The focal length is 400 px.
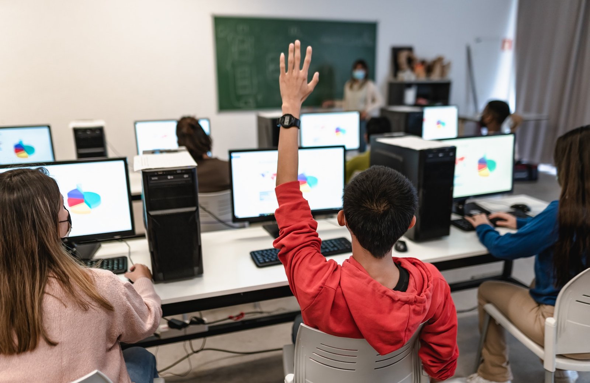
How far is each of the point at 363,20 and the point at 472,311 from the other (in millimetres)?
4072

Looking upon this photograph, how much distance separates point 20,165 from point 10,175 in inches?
23.7

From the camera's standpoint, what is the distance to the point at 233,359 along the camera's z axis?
84.0 inches

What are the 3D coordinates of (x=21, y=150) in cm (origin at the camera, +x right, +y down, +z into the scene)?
(-196, -30, 286)

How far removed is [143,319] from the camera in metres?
1.11

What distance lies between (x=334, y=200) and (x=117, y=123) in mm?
3393

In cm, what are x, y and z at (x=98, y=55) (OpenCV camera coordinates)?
(-209, -144, 422)

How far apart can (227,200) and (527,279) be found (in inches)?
89.5

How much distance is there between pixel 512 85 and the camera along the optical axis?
20.3 feet

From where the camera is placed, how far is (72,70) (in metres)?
4.18

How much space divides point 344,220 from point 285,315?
113 cm

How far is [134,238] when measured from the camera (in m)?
2.00

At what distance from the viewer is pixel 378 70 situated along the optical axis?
5.54m

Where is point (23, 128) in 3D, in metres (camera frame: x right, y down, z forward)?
(-1.93, -0.45, 2.83)

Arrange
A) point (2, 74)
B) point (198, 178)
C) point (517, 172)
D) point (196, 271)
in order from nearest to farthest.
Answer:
point (196, 271), point (198, 178), point (2, 74), point (517, 172)

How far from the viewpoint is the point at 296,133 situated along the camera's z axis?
1.00 m

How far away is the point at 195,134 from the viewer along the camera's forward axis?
243 cm

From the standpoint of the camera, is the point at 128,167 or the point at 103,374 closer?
the point at 103,374

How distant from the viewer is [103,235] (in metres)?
1.63

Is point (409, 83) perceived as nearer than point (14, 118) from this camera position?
No

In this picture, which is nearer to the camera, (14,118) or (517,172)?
(14,118)

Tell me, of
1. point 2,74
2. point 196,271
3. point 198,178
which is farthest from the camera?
point 2,74

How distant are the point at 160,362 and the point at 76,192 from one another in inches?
41.6
